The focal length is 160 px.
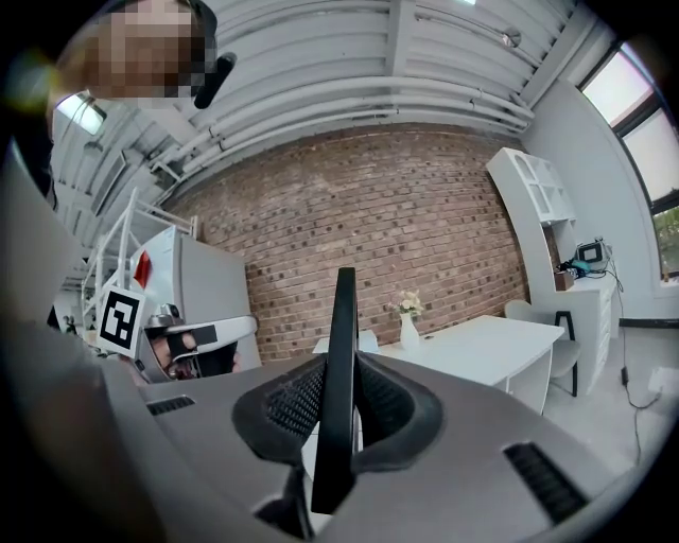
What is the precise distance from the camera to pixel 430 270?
3.340 feet

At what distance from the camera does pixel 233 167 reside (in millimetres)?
1247

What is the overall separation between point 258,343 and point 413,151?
6.565ft

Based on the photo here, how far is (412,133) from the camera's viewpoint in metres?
1.154

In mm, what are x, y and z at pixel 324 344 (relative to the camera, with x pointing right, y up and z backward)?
(-100, -400, -854)

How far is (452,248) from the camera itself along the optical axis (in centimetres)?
102.2

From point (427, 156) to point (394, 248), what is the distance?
36.68 inches

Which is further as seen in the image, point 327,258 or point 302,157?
point 302,157

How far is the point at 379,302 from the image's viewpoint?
101.8cm

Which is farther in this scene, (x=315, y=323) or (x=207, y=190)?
(x=207, y=190)

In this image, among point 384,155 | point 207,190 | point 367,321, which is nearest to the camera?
point 367,321

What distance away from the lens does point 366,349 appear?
2.483 feet

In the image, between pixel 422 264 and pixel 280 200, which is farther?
pixel 280 200

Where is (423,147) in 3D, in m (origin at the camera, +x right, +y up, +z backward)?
(0.730, 1.118, -1.126)

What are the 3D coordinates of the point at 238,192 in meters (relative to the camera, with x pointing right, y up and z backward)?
(-0.928, 0.720, -1.200)

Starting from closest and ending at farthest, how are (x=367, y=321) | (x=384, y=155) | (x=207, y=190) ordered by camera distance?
(x=367, y=321), (x=384, y=155), (x=207, y=190)

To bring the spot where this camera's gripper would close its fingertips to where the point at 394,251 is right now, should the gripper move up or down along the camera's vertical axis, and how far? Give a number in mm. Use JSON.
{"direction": "up", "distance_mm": 195}

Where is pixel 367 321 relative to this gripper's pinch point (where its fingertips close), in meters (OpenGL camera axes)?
(0.173, -0.265, -0.903)

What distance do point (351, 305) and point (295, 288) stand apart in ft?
3.294

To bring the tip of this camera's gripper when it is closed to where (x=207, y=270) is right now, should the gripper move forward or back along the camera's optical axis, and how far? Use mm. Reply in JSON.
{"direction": "forward", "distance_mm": 604}

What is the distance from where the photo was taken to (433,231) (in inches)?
41.10

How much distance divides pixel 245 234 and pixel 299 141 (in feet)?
3.266

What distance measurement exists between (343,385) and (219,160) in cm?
220.7

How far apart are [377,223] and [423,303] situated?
0.637 m

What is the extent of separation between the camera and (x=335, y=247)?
107.9 centimetres

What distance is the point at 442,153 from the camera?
3.635ft

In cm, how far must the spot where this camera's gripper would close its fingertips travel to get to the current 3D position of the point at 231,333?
13.5
